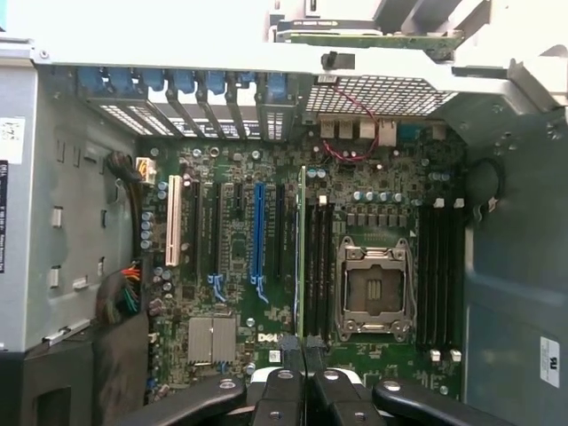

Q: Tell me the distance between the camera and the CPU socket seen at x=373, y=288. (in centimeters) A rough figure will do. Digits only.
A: 34
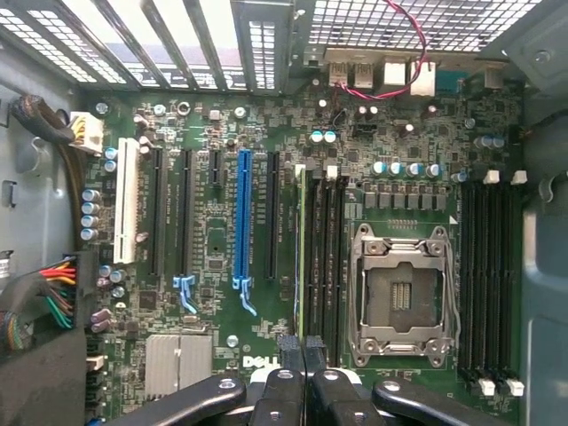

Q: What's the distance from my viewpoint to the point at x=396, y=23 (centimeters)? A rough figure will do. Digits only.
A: 19
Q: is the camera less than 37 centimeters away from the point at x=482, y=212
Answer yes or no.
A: Yes.
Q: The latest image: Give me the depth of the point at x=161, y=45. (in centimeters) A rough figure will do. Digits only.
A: 19
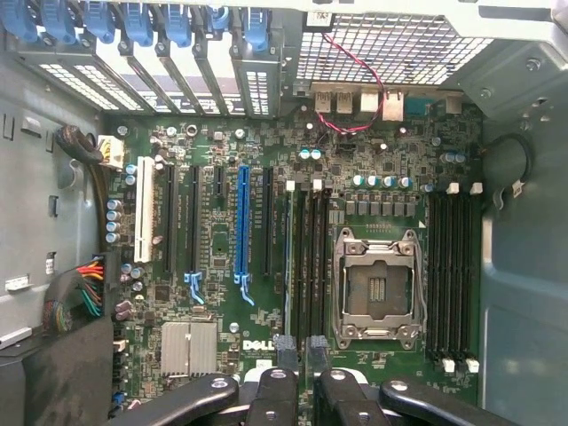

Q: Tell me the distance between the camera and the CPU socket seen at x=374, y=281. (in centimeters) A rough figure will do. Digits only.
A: 30
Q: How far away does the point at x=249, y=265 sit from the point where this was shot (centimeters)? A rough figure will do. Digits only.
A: 30
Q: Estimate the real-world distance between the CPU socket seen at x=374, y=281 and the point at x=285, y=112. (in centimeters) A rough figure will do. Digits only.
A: 17
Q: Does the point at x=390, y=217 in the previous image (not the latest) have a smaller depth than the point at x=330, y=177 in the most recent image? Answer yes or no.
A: Yes.
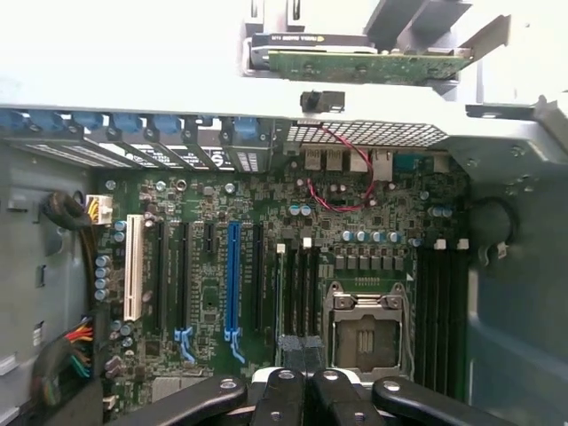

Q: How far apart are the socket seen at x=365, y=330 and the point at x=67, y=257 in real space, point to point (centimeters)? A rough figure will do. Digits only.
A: 25
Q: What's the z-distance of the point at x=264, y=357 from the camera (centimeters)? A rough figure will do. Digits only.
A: 30
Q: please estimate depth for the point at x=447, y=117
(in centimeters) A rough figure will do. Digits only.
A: 17
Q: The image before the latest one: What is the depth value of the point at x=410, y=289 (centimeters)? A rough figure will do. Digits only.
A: 30
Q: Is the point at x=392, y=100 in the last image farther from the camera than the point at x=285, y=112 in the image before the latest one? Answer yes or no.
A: No.
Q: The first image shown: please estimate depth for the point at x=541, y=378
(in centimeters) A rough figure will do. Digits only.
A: 25
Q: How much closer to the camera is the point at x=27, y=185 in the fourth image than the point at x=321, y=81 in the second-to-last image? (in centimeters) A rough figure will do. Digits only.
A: 5
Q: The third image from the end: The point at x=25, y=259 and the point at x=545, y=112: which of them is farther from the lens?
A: point at x=545, y=112
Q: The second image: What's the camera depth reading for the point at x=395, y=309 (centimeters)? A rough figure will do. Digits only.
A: 25
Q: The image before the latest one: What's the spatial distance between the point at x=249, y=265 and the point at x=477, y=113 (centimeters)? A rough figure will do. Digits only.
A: 24
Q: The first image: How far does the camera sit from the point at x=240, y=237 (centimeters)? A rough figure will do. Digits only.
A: 35
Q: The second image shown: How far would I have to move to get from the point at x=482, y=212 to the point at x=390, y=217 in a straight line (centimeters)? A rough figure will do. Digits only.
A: 7
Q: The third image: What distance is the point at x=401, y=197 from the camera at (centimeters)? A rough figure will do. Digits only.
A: 31
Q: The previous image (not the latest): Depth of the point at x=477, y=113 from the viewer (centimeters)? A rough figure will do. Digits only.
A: 31
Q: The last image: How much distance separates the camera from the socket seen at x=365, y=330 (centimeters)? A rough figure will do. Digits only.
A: 31
